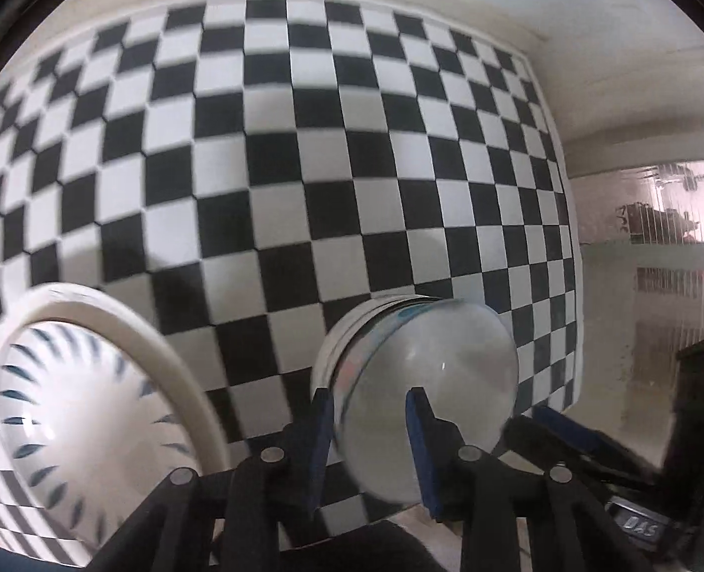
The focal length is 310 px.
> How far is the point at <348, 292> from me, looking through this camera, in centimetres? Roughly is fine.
From the lens, the point at <348, 292> is about 22 cm away.
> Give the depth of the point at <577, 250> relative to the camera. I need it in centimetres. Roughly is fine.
Along the camera's viewing axis, the point at <577, 250> is 34 cm out.
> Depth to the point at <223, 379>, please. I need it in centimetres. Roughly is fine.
The point at <223, 379> is at a depth of 19 cm.
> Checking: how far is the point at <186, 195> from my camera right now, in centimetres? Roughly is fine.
In camera coordinates, the point at <186, 195> has a depth of 18 cm.
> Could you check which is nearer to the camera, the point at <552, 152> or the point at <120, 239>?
Checking the point at <552, 152> against the point at <120, 239>, the one with less depth is the point at <120, 239>.
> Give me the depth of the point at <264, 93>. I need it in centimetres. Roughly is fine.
The depth of the point at <264, 93> is 20 cm.
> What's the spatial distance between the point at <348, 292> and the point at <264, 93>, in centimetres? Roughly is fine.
Taking depth into account, the point at <348, 292> and the point at <264, 93> are 17 cm apart.
